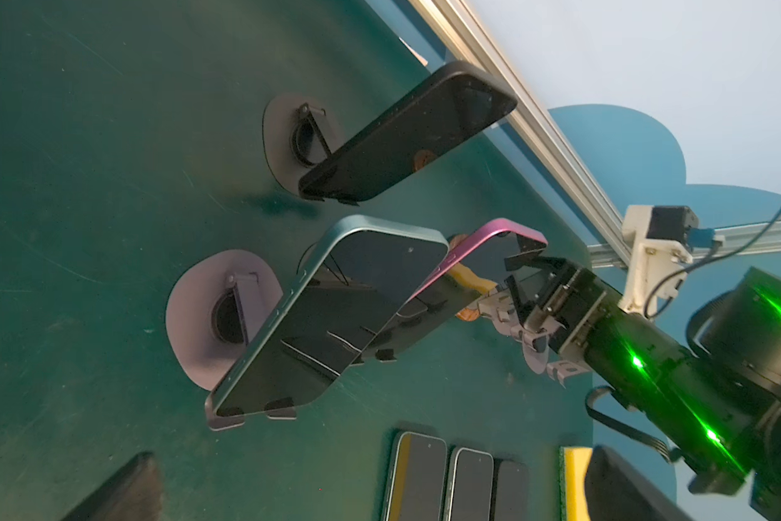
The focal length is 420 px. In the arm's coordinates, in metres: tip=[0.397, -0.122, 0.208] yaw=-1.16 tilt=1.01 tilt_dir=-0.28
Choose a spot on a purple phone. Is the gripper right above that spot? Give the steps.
Purple phone: pixel (454, 286)
Where the gripper would land: (108, 398)
Offset right in the picture ≈ 0.139 m
Offset up in the picture ≈ 0.055 m
Picture right, in the arm's axes = (cos(yaw), sin(yaw)) = (cos(-1.16), sin(-1.16)) = (0.399, -0.917)
Picture up, in the arm's axes = (-sin(yaw), cos(yaw)) = (0.917, 0.399)
Move = offset right × picture right + offset up × picture up = 0.139 × (0.399, -0.917) + 0.055 × (0.917, 0.399) = (0.106, -0.106) m
Goal = tip + move = (0.397, -0.122) + (0.106, -0.106) = (0.503, -0.228) m
Length of the move = √(0.106² + (-0.106)²) = 0.150 m
Lined up (within 0.02 m)? 0.150 ≥ 0.02, so no
